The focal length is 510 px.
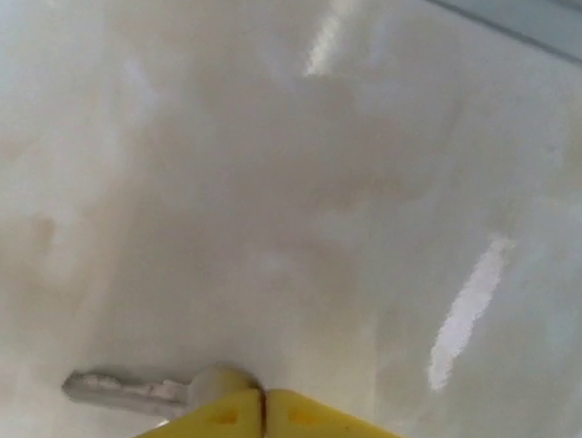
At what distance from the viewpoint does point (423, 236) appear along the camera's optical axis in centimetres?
9.6

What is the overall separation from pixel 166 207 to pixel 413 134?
0.048 m

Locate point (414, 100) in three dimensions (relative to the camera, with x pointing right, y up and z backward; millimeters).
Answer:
(22, 21, -92)

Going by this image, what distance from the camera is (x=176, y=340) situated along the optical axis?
0.327 ft

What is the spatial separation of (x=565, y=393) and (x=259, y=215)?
69mm

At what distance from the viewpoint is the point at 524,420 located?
10.2 centimetres

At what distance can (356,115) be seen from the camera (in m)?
0.093

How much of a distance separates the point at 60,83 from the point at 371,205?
2.45 inches

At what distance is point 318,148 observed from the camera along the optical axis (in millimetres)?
94

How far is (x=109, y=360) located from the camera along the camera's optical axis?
0.330 ft

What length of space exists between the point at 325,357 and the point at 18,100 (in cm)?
7.7

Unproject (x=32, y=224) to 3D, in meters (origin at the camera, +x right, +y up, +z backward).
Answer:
(-0.051, -0.001, -0.096)

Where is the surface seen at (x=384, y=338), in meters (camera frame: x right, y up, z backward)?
(0.018, -0.023, -0.099)

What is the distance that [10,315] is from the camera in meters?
0.099

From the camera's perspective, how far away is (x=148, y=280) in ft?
0.321

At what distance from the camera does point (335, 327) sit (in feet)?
0.325

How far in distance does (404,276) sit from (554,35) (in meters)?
0.050

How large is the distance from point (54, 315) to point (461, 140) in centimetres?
8.5
